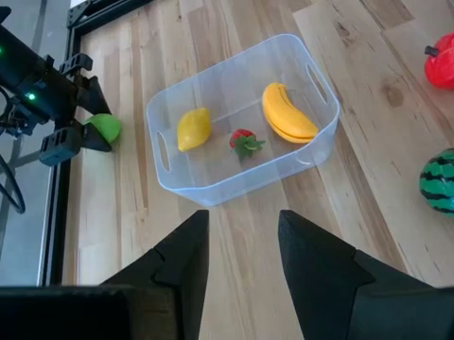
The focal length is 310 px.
Say left or right: where is the yellow lemon relative to the gripper in the picture?
=> left
Which lateral direction should the end effector move to get clear of the yellow banana?
=> left
Does pushing the gripper 200 millimeters ahead make its fingertips overshoot the yellow lemon? Reply YES or NO.
=> NO
